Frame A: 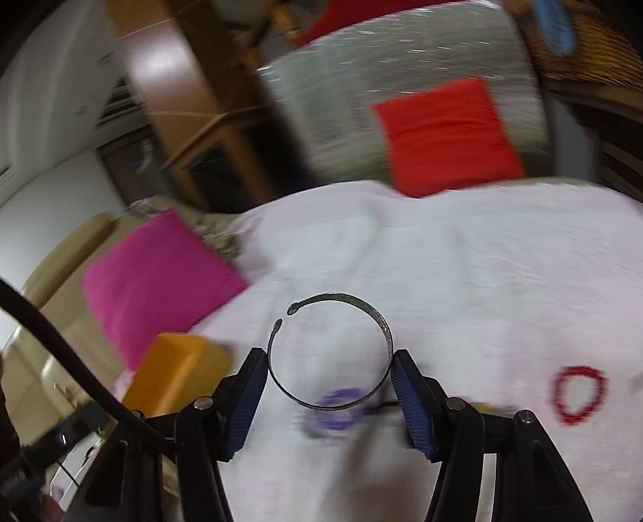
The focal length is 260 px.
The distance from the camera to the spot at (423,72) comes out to 65.5cm.
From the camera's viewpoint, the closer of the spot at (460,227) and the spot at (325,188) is the spot at (460,227).
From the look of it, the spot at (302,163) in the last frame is 105.9cm from the camera.
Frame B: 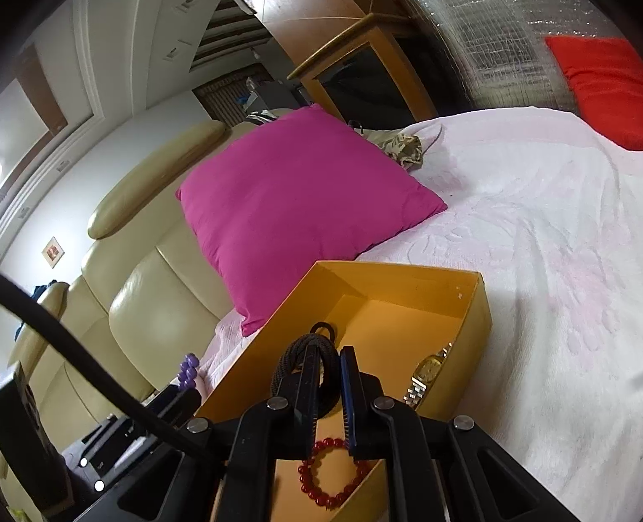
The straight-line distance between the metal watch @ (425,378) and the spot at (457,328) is 5.4cm.
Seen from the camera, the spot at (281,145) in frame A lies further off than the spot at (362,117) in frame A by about 16.3cm.
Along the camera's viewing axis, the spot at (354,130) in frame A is 89.7cm out.
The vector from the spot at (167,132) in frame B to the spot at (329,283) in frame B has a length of 435.9cm.
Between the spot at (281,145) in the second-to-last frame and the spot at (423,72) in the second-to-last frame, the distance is 63.9cm.
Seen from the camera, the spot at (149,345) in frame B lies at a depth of 43.7cm.
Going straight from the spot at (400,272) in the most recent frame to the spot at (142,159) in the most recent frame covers 429.9cm.
